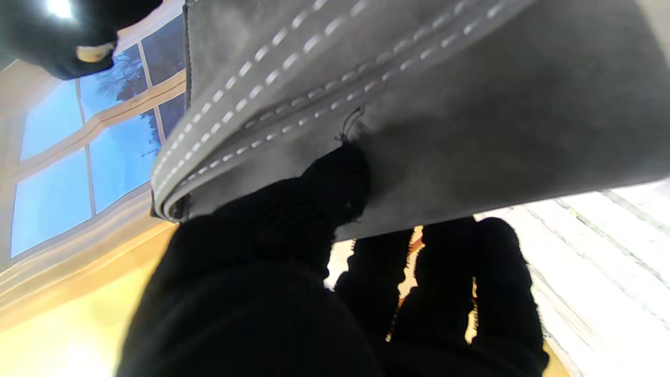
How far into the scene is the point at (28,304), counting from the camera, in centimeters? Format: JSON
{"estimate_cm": 57.5}
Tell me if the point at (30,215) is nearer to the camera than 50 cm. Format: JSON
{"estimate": false}
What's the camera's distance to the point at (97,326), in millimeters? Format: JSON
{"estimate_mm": 530}
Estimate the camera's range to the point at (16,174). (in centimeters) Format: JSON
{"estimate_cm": 73.2}
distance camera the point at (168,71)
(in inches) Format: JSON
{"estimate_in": 30.0}
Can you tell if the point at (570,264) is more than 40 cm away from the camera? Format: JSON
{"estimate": false}
